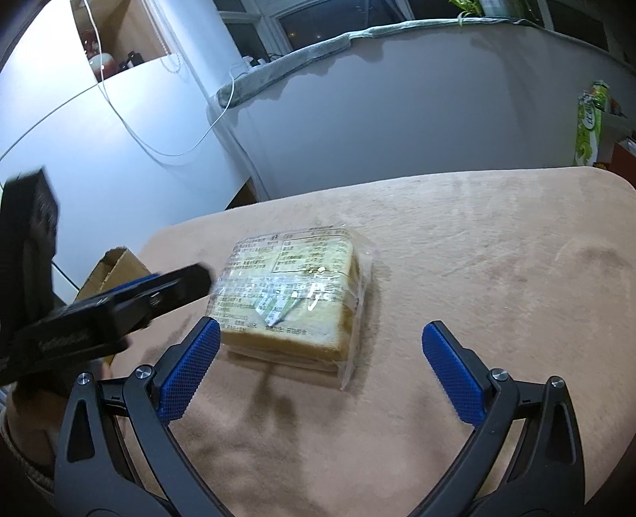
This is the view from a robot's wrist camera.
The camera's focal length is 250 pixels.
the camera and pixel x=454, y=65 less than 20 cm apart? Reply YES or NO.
NO.
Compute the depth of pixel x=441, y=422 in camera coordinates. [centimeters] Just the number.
9.1
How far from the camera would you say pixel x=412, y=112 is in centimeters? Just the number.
52.0
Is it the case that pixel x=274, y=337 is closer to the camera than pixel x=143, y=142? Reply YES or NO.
YES.
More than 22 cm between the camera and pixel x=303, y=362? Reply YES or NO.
NO.
